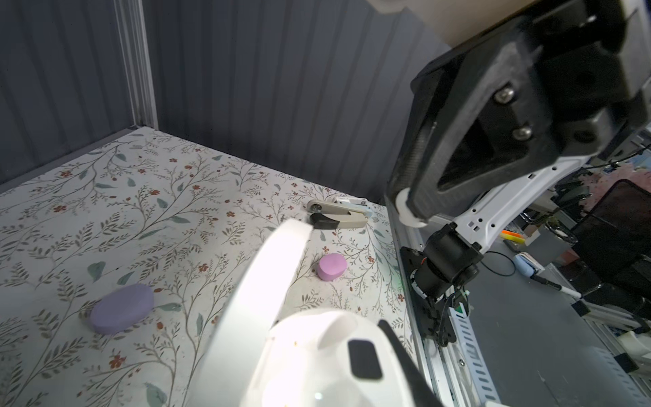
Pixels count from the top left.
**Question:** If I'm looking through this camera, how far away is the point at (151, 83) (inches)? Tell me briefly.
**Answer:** It's 23.7 inches away.

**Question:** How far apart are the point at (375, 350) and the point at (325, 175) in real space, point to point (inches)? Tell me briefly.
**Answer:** Around 25.8 inches, point to point.

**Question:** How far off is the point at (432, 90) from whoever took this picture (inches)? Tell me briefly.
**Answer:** 4.9 inches.

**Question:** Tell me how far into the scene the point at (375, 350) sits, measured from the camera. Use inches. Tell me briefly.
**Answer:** Maybe 2.7 inches.

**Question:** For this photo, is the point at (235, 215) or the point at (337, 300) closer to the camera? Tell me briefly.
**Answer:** the point at (337, 300)

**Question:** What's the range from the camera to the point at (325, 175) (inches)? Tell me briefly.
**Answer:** Its depth is about 28.0 inches.

